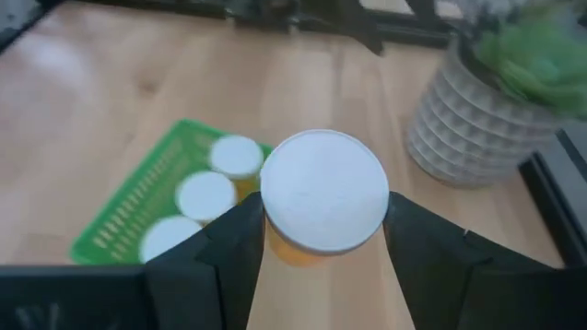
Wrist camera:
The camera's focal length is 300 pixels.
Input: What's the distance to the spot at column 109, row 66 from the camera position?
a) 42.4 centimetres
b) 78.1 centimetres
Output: a
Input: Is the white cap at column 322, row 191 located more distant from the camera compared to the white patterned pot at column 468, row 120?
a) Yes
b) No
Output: b
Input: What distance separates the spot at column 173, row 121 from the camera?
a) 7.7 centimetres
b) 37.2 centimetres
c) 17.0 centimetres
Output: b
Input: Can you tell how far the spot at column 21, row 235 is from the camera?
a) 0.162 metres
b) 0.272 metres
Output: b
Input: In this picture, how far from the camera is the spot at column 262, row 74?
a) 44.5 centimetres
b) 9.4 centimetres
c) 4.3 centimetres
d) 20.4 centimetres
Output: a
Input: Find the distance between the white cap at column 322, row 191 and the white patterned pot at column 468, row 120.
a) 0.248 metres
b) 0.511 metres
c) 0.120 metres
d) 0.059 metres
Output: a
